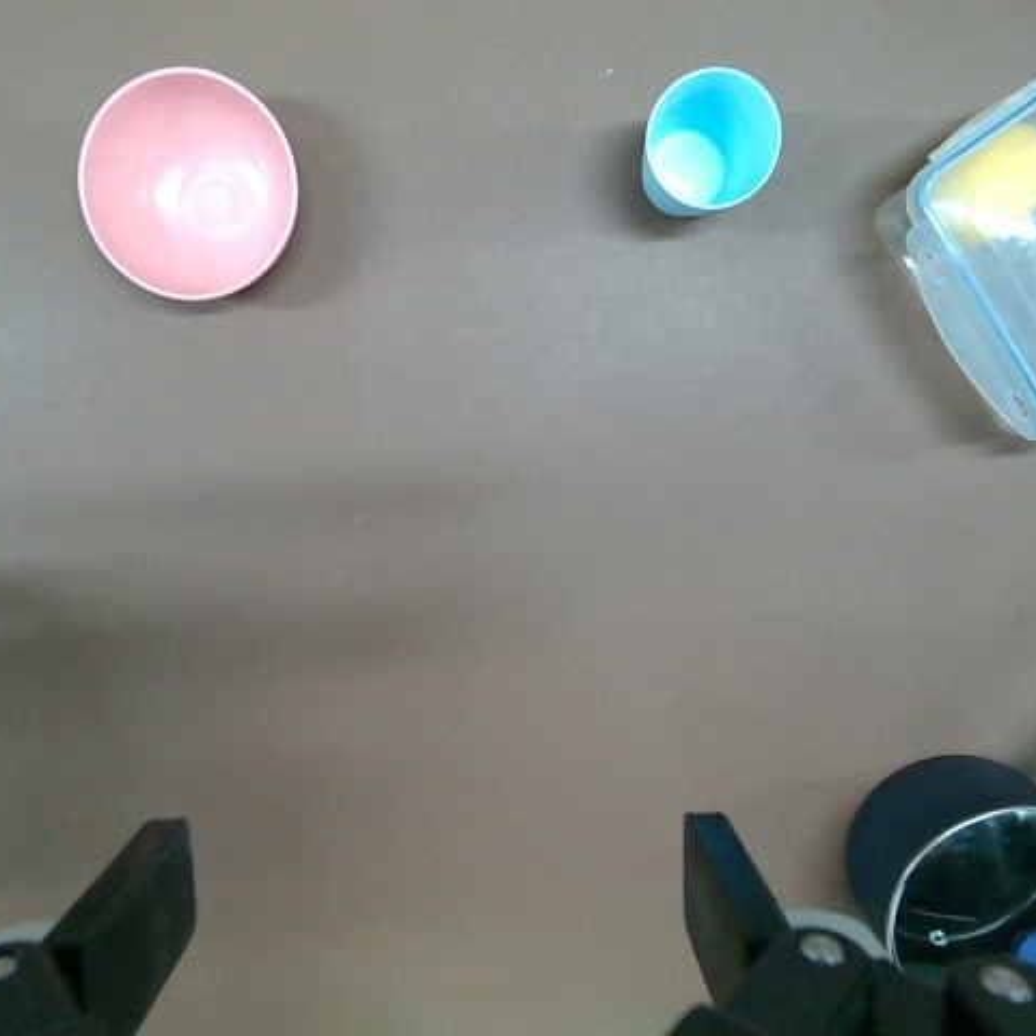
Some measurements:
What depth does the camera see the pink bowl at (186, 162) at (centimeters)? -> That's 53.6 cm.
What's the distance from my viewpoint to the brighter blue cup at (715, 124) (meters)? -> Depth: 0.519 m.
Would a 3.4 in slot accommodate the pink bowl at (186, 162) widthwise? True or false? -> false
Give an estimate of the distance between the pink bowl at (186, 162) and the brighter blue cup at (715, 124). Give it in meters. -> Approximately 0.338 m.
